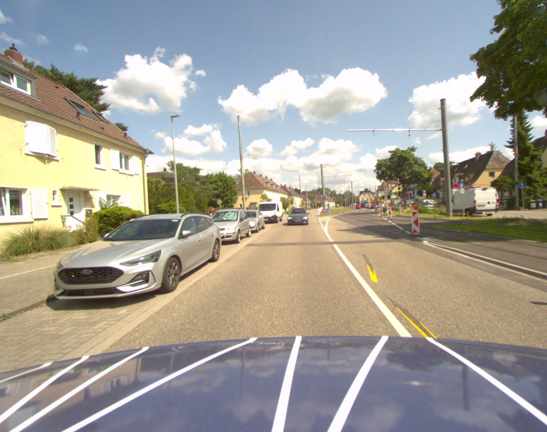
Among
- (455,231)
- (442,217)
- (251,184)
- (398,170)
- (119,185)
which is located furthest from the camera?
(251,184)

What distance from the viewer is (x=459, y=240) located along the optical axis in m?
10.4

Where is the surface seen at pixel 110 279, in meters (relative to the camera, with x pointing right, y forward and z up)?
(-2.47, 4.22, -0.97)

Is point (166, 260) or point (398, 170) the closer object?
point (166, 260)

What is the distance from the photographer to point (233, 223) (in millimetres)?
11671

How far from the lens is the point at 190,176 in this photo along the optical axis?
157ft

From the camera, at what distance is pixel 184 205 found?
24188 millimetres

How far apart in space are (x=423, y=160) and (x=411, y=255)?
1444 inches

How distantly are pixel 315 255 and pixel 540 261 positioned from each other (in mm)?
6328

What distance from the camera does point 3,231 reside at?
439 inches

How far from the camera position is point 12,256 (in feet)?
34.3

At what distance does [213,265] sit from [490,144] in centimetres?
7808

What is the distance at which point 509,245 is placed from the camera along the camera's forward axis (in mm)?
8521

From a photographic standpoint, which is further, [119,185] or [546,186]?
[546,186]

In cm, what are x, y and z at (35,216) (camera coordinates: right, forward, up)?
(-1022, 1225, 0)

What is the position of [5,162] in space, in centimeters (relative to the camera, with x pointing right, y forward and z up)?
(-1052, 1124, 215)

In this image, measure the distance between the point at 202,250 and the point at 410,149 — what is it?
40048 millimetres

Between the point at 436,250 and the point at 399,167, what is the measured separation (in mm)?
33688

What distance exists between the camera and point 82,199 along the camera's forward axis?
14.7m

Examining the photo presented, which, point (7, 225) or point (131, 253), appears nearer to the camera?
point (131, 253)

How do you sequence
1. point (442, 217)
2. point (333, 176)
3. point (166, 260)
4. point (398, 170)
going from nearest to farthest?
point (166, 260) < point (442, 217) < point (398, 170) < point (333, 176)

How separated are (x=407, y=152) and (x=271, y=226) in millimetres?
26338

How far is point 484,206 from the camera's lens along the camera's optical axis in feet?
64.8
